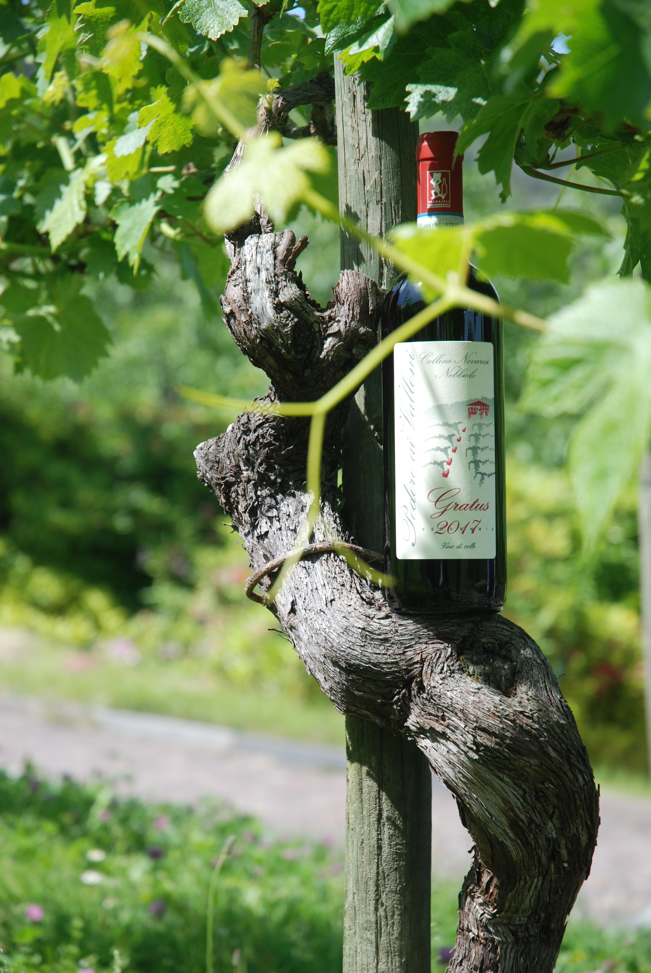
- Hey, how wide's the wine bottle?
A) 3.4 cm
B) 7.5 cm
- B
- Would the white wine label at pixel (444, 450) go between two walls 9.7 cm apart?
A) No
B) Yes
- B
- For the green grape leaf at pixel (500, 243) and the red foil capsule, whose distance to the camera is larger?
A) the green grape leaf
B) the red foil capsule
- B
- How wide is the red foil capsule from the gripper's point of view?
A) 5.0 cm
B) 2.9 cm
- B
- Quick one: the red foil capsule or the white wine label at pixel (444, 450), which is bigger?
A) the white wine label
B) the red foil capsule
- A
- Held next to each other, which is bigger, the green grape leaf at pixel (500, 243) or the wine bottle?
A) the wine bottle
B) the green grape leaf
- A
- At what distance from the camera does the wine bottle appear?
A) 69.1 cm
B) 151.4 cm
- A
